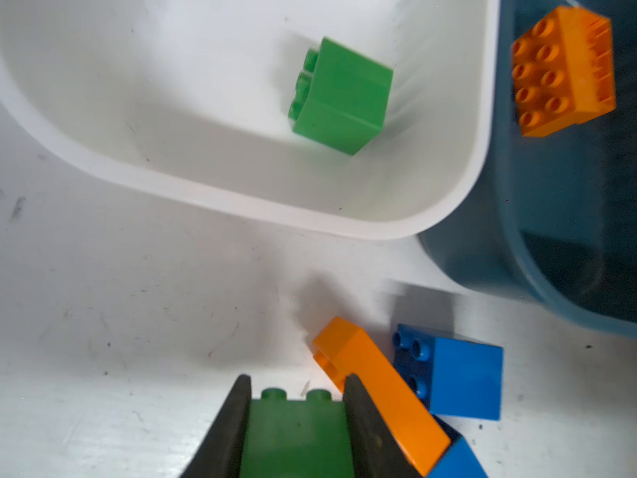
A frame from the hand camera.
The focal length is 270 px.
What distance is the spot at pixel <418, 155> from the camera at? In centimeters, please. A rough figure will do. 13 centimeters
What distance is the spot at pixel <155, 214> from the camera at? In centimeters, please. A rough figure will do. 13 centimeters
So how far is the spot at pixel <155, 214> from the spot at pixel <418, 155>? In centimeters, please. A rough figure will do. 13 centimeters
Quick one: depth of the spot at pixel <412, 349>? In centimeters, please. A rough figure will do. 14 centimeters
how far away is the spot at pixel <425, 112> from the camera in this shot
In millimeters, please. 134 millimeters
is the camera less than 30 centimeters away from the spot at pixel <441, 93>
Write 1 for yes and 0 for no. 1
